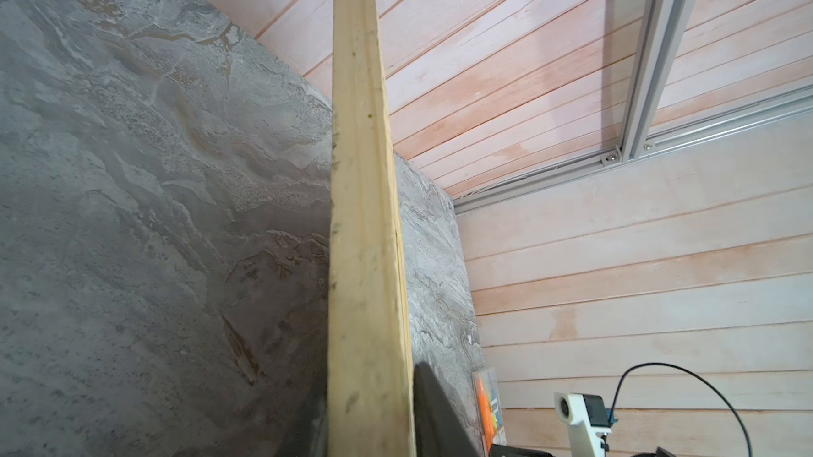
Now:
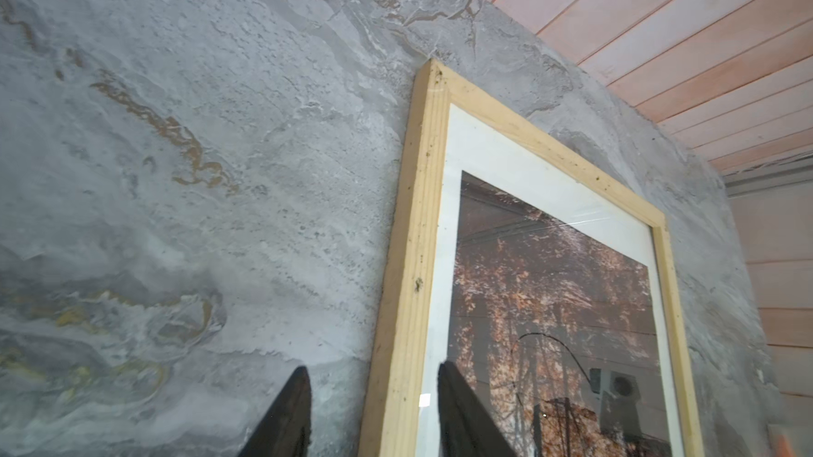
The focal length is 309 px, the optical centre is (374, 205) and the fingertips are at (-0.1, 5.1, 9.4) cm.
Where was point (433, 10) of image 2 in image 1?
[175, 30]
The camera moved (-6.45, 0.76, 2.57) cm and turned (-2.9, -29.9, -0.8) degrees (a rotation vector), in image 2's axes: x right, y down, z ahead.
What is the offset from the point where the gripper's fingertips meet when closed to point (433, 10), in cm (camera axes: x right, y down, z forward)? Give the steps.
Match in image 1: (175, 30)
Lens distortion: small
Without the rotation = (175, 30) rotated by (2.9, 29.9, 0.8) degrees = (358, 37)
Parallax in x = 358 - 433 = -75 px
Pixels from centre = 358 - 374 = -16 px
Depth = (focal length · move right - pixels from centre · move ahead) / parallax = (309 · (-6.45) - (-16) · 2.57) / (-75) = (-1993.05 - (-41.12)) / (-75) = -1951.93 / (-75) = 26.0 cm
Right of the camera ≈ 5.1 cm
Down from the camera ≈ -15.4 cm
From the fingertips = (right, down, depth) - fingertips = (5.1, -15.4, 26.0) - (-0.1, 5.1, 9.4) = (5.2, -20.5, 16.6) cm
Between the fingers? no
